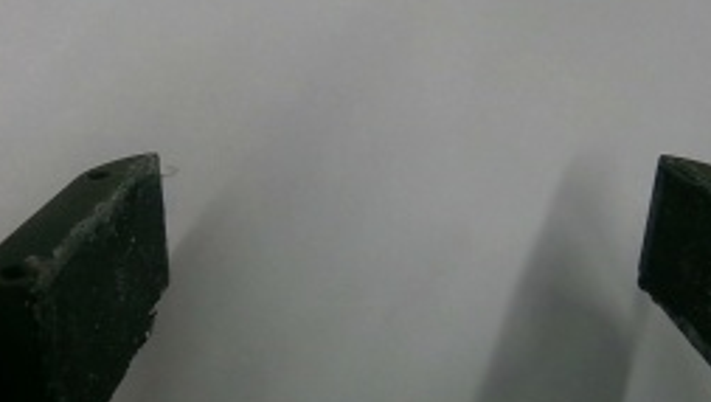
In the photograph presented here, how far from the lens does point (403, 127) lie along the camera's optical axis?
0.12 meters

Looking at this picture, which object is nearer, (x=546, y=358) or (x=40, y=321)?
(x=40, y=321)

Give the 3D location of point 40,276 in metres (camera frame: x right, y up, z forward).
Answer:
(-0.032, -0.008, 0.062)

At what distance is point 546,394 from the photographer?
0.343 feet

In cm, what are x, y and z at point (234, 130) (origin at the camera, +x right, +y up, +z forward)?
(-2.4, 1.4, 12.0)

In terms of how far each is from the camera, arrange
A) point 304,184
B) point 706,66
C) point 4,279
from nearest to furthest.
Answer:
point 4,279 → point 304,184 → point 706,66

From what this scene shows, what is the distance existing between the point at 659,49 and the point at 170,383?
12.5cm

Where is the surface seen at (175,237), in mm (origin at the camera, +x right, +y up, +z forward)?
(-32, -6, 110)

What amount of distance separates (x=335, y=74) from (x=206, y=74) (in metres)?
0.03

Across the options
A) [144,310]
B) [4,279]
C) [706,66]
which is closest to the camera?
[4,279]

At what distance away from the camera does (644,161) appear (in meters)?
0.12

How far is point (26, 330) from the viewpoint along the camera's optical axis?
6.2 cm

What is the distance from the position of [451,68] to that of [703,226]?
0.210 feet

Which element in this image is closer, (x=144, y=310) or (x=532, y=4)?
(x=144, y=310)

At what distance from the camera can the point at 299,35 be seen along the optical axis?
5.16 inches

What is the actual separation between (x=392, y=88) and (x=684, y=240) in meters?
0.06

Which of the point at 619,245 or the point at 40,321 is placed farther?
the point at 619,245

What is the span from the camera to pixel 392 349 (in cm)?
10.5

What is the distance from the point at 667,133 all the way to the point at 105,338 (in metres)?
0.12

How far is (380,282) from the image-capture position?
0.11 meters

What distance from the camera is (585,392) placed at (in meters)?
0.10

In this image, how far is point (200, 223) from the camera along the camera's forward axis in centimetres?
11.1
